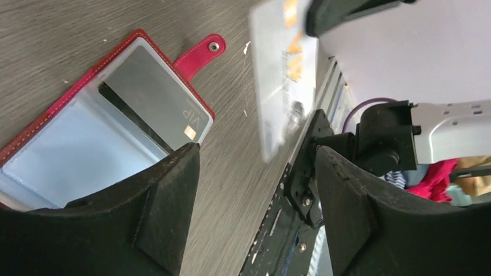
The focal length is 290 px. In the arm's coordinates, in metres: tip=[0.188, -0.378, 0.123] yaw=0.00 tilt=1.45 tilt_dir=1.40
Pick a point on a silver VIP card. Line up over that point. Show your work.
Silver VIP card: pixel (284, 49)
Where the gripper would land: (256, 150)
Offset right in the image ≈ -0.024 m (measured parallel to the ground, though from here the point appears right of the landing spot)
Offset up in the image ≈ 0.033 m
Image right, in the arm's axes = (cos(yaw), sin(yaw)) = (cos(0.00), sin(0.00)) = (1.000, 0.000)
Image up, in the arm's axes = (-sin(yaw), cos(yaw)) = (0.000, 1.000)
Move = offset right × image right + offset up × image up = -0.024 × (1.000, 0.000) + 0.033 × (0.000, 1.000) = (-0.024, 0.033) m
Goal = tip + move = (0.188, -0.378) + (-0.024, 0.033) = (0.164, -0.345) m
Distance to move = √((-0.024)² + 0.033²) = 0.041 m
Lined up already (within 0.02 m)? 0.041 ≥ 0.02, so no
